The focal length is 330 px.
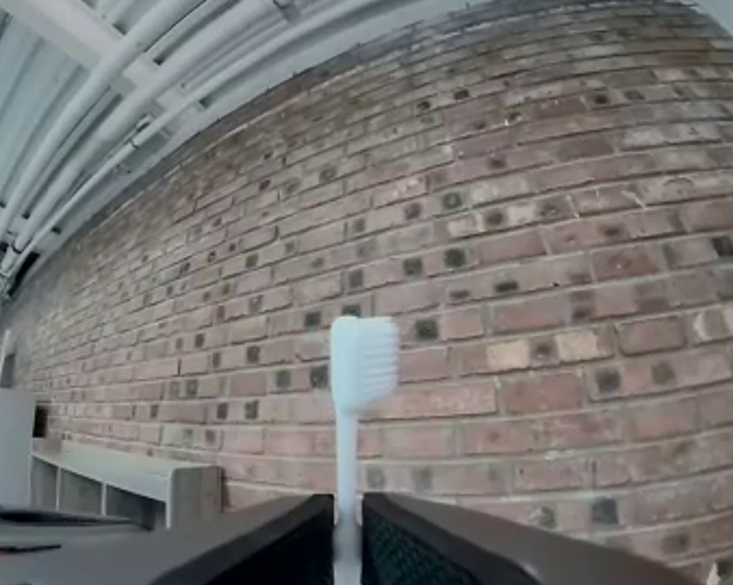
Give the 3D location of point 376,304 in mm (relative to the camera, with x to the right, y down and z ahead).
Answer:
(18, 21, 589)

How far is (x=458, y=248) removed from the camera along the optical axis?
56.9 cm

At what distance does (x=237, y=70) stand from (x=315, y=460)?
47.68 inches

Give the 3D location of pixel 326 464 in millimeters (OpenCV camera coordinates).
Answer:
(-67, 294, 510)

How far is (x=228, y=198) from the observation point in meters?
0.925

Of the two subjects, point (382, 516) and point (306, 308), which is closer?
point (382, 516)

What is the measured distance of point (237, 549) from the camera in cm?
5.7

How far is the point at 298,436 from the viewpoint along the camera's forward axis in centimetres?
55.0

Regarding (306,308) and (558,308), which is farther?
(306,308)

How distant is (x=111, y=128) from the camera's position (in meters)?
1.071

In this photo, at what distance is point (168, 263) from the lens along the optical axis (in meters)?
0.949

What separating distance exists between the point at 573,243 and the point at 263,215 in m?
0.689

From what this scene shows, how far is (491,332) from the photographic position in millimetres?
493

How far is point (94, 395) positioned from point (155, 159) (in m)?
1.094

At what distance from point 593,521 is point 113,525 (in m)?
0.527

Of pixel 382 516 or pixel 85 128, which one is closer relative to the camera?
pixel 382 516

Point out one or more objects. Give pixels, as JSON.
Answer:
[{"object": "slim white plastic toothbrush", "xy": [350, 482]}]

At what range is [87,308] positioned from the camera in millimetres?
1157
